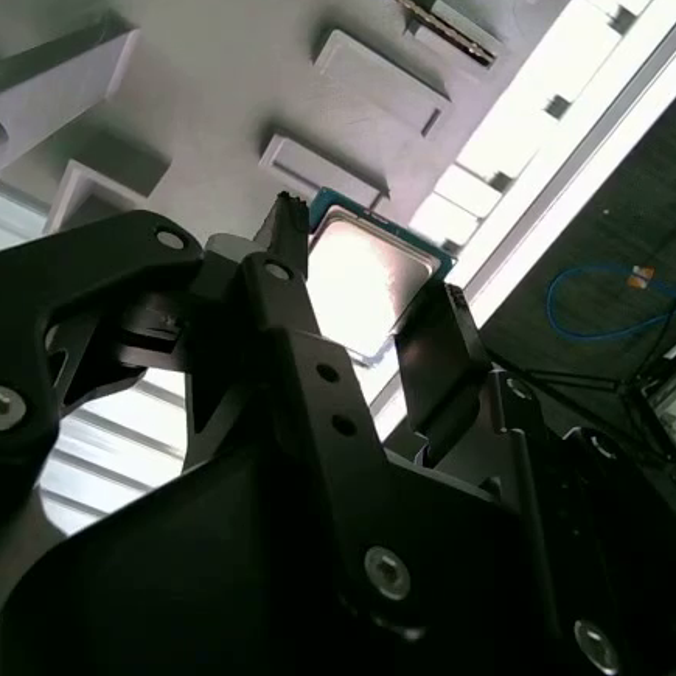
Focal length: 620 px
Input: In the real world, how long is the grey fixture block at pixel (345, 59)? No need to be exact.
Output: Approx. 0.06 m
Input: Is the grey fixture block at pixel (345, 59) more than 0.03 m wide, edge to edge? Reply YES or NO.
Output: NO
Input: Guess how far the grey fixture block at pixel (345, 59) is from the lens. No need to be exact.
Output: Approx. 0.24 m
